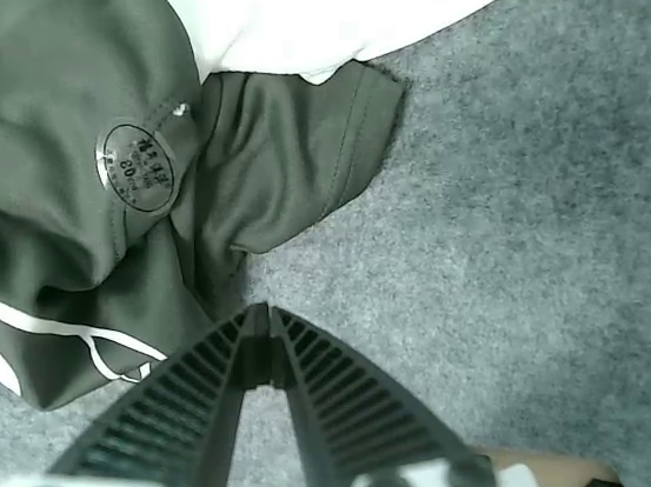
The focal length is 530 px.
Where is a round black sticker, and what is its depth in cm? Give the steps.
Position in the image: (134, 166)
Edges: (105, 138), (172, 198)
Span in the image = √((172 − 105)² + (198 − 138)²) = 90 px
Real span ≈ 3.0 cm
Depth = focal length × real span / span in the image = 530 × 3.0 / 90 = 17.7 cm
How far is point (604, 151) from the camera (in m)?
0.206
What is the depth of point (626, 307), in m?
0.210
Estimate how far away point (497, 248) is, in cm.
21.7
